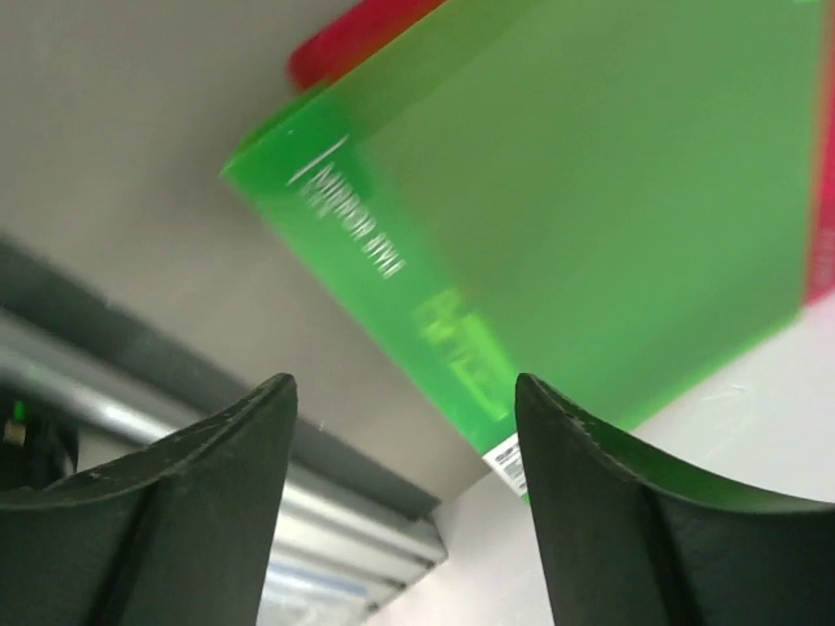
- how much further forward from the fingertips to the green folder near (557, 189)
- Approx. 106 mm.
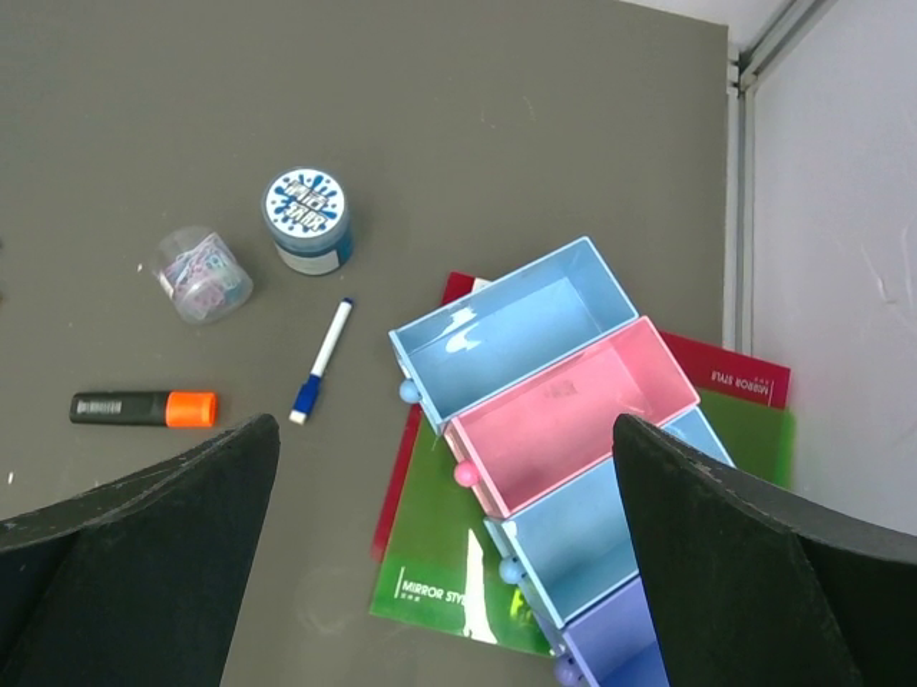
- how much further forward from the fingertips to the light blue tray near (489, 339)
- Approx. 229 mm.
